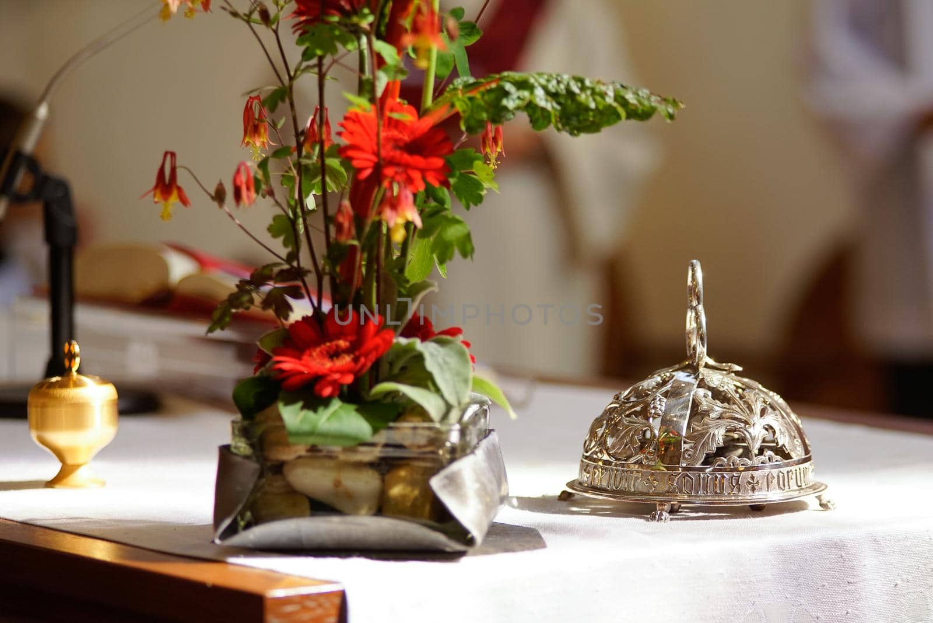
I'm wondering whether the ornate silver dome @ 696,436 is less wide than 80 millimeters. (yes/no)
No.

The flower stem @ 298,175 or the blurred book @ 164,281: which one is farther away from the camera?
blurred book

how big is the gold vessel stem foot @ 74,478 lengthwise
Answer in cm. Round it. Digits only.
5

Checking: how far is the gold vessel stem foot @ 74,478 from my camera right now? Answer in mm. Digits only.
1427

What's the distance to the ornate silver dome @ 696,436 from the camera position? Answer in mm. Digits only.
1288

